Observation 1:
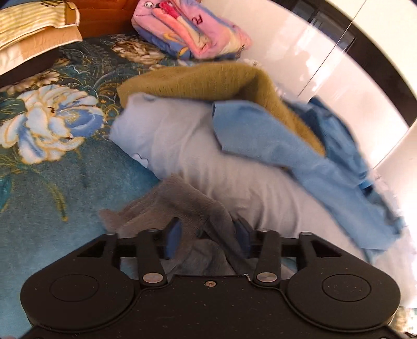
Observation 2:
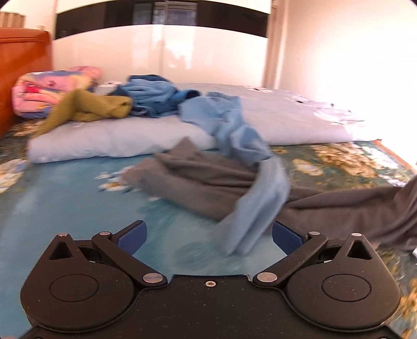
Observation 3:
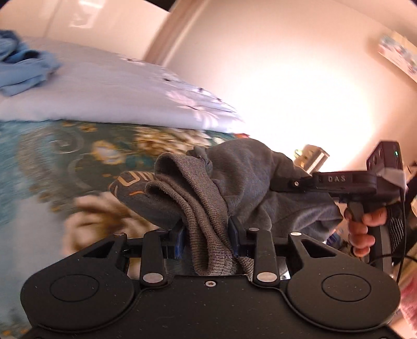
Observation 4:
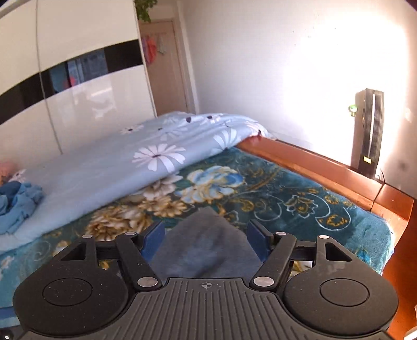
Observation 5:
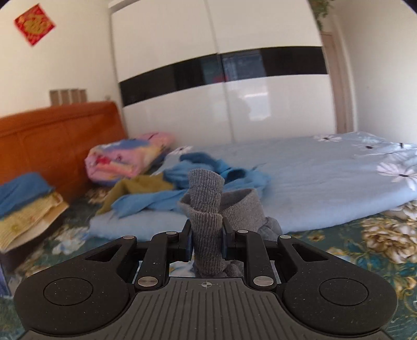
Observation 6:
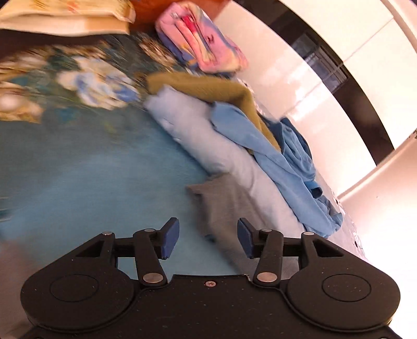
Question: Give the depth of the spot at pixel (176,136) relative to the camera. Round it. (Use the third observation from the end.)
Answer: 83 centimeters.

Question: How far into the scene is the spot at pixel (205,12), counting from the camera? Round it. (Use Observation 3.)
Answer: 245 centimeters.

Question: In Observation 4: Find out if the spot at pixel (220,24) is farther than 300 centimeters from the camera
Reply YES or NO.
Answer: NO.

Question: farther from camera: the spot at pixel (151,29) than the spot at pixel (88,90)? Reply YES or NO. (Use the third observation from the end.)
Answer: YES.

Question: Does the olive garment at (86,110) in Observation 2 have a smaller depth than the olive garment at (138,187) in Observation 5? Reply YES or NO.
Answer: YES.

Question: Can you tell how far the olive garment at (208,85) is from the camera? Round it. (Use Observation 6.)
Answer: 42 centimeters.

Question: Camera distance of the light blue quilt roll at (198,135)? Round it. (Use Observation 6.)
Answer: 36 centimeters.

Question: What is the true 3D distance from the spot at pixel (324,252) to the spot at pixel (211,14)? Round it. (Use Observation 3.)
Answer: 351 centimeters.

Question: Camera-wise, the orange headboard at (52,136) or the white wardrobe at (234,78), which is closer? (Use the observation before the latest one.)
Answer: The orange headboard.

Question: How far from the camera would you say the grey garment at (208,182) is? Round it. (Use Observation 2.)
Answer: 36 centimeters.

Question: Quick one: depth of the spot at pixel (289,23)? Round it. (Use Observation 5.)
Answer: 126 centimeters.

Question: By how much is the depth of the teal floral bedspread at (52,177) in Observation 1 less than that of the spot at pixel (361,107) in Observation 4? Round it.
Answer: 88 centimeters.

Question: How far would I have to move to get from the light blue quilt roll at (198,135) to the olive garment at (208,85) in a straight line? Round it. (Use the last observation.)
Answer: 15 centimeters.

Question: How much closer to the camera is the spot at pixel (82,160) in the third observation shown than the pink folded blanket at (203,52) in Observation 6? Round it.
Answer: 45 centimeters.

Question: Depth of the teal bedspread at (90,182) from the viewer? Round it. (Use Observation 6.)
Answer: 21 centimeters.

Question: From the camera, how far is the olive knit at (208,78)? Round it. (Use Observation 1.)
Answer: 26 centimeters.

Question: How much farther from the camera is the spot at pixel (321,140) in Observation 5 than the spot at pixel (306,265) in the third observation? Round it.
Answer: 102 centimeters.

